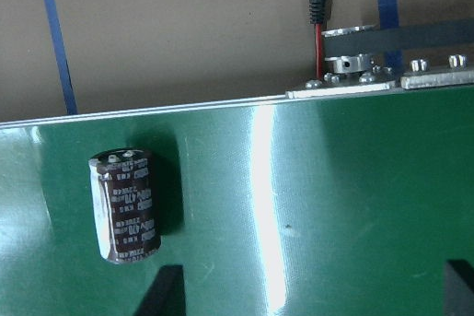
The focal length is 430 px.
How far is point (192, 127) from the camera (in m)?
0.213
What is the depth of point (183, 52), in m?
0.283
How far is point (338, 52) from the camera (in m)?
0.203
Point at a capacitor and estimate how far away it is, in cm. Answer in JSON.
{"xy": [128, 238], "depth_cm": 21.5}
